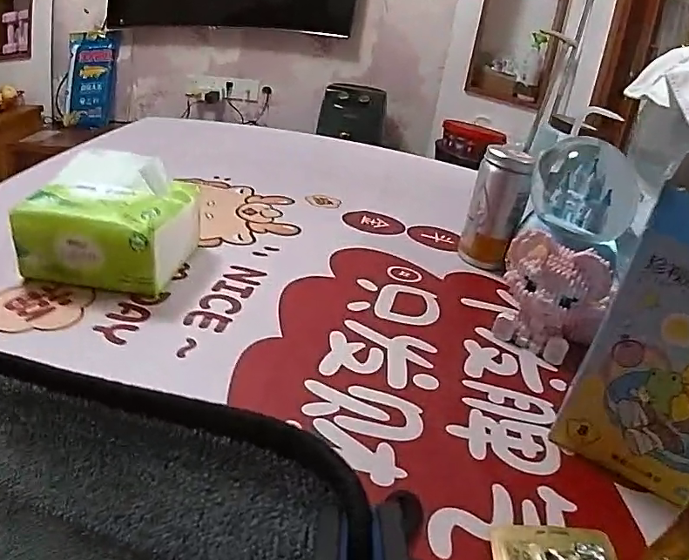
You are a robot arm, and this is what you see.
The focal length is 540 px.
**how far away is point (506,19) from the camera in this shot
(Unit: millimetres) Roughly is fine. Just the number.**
1752

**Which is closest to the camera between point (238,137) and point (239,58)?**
point (238,137)

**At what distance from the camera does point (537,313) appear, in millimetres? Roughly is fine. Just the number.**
384

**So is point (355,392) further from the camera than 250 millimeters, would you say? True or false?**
True

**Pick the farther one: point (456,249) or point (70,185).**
point (456,249)

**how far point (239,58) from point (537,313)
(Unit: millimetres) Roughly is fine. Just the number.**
2032

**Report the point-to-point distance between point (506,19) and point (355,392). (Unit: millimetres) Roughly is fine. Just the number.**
1867

